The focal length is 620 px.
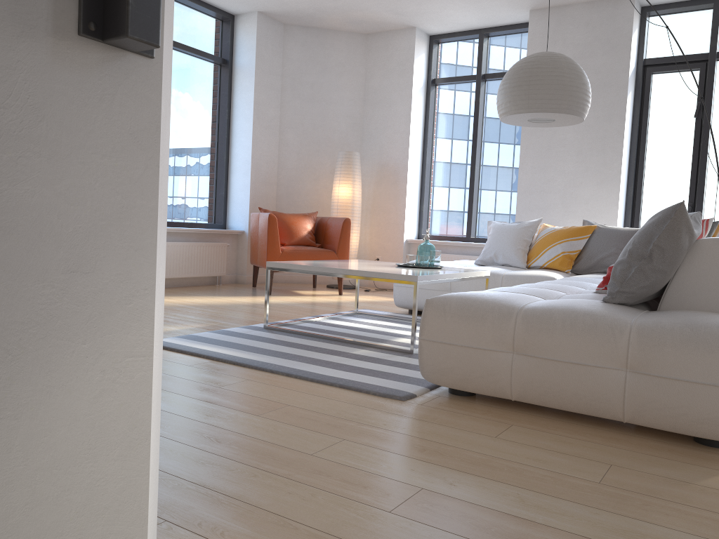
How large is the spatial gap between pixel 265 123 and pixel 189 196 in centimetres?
118

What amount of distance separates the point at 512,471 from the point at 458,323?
0.80 meters

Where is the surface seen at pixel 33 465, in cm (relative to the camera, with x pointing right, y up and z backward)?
(-42, -25, -80)

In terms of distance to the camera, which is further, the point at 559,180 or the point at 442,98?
the point at 442,98

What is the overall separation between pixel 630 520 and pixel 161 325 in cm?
123

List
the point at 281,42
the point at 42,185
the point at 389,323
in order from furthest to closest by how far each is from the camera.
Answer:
the point at 281,42
the point at 389,323
the point at 42,185

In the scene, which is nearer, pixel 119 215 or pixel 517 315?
pixel 119 215

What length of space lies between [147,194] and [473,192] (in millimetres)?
6416

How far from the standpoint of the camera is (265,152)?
709 centimetres

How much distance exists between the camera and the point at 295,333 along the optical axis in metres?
3.87

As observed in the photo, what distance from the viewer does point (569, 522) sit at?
1.51 metres

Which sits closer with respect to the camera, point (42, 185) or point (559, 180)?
point (42, 185)

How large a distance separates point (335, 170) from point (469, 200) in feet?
5.11

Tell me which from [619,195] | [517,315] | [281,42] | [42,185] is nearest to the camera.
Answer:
[42,185]

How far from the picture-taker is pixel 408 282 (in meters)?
3.44

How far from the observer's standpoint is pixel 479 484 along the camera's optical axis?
171cm

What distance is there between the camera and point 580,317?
2.30 m

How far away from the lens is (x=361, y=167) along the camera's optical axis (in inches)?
294

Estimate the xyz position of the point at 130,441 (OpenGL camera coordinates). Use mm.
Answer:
(-340, -255, -924)

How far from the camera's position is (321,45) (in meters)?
7.29

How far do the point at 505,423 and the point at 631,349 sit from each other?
514mm

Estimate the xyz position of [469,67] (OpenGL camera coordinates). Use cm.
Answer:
(127, 233, -720)

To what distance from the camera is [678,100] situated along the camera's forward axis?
605 cm
